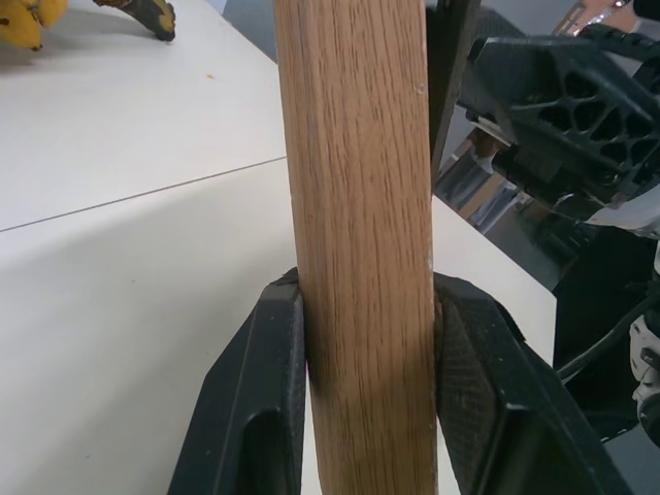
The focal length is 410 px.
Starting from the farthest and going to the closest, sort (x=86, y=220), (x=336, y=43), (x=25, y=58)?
(x=25, y=58)
(x=86, y=220)
(x=336, y=43)

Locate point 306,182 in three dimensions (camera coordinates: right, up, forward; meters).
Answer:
(-0.005, 0.014, 0.083)

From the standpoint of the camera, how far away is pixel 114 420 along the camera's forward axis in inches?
7.59

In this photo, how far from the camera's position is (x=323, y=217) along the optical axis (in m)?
0.081

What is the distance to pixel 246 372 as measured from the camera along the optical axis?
0.064 meters

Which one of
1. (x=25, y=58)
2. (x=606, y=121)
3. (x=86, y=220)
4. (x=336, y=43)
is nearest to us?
(x=336, y=43)

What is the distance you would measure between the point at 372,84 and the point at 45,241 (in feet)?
0.804

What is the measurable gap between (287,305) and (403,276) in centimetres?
2.4

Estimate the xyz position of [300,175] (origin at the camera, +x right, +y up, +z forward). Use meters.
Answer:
(-0.006, 0.015, 0.085)

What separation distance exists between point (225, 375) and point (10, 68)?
1.351 feet

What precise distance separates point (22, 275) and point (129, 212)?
86 mm

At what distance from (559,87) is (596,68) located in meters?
0.011

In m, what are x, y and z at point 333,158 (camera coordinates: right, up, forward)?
(0.001, 0.018, 0.081)

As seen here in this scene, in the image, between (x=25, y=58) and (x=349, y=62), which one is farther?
(x=25, y=58)

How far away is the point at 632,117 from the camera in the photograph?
0.341 ft

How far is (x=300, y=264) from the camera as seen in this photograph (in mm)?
88

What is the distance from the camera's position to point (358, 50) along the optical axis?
7.9 centimetres

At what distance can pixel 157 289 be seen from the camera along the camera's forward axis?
0.259m

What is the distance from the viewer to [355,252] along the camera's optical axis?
0.262 feet

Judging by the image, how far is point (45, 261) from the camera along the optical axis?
23.5 cm

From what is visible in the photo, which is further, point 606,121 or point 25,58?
point 25,58

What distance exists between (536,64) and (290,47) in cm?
5.8

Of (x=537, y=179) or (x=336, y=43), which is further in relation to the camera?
(x=537, y=179)
